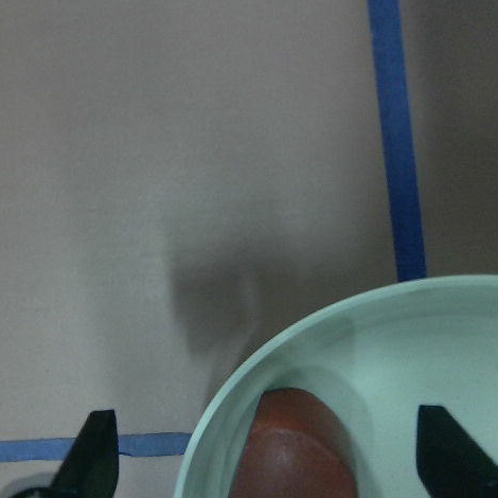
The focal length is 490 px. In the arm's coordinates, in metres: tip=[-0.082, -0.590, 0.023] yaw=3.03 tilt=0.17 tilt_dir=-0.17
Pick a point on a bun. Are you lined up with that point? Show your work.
Bun: pixel (291, 449)
Spot straight below the gripper: (263, 421)
Offset right in the image ~ 0.010 m
Offset up in the image ~ -0.005 m
Image right, in the arm's axes = (cos(yaw), sin(yaw)) = (cos(3.03), sin(3.03)) = (-0.994, 0.111)
Image up, in the arm's axes = (-sin(yaw), cos(yaw)) = (-0.111, -0.994)
Move = offset right * image right + offset up * image up = 0.010 * (-0.994, 0.111) + (-0.005) * (-0.111, -0.994) = (-0.009, 0.006) m
New position = tip + move = (-0.082, -0.590) + (-0.009, 0.006) = (-0.091, -0.584) m
Length of the move = sqrt((-0.009)**2 + 0.006**2) = 0.011 m
Lined up (within 0.02 m)? 0.011 < 0.02, so yes
